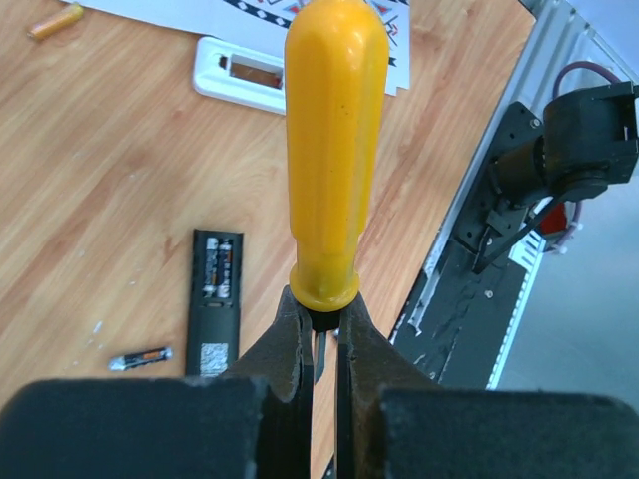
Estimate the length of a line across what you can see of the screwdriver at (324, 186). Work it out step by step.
Real span ≈ 1.7 cm
Endpoints: (289, 186), (370, 186)
Span in pixels = 370 − 289 = 81 px
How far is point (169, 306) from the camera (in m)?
0.326
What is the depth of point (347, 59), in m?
0.065
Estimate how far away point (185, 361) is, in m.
0.323
